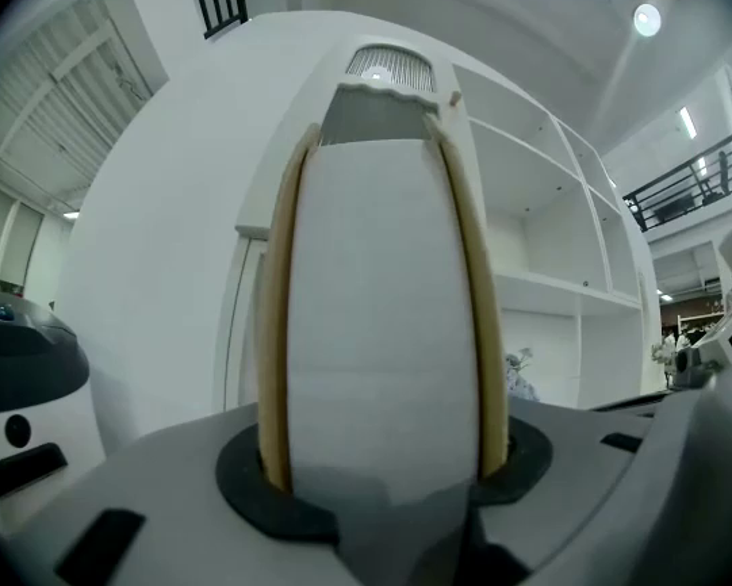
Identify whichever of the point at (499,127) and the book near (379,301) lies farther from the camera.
The point at (499,127).

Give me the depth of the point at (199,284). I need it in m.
0.404 meters.

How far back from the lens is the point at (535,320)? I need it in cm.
49.9 centimeters.

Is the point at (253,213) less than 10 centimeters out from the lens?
No.

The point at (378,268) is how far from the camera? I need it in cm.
6.5 centimeters.

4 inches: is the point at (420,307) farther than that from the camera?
No.

